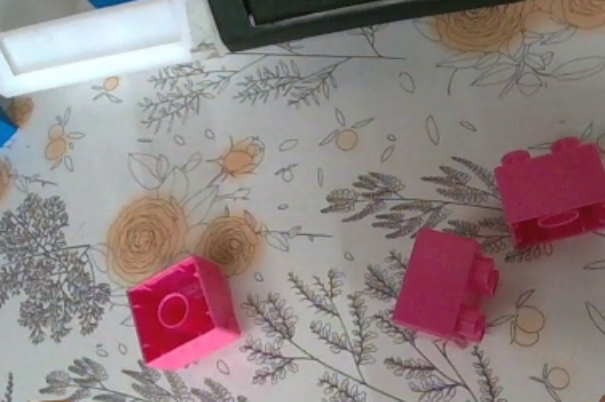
If the pink brick @ (185, 319) were nudged toward the picture's centre line, which way would it travel, right or left? Right
If one sentence says the pink brick @ (185, 319) is not left of centre and another says the pink brick @ (185, 319) is not right of centre, which sentence is correct, the first or the second? The second
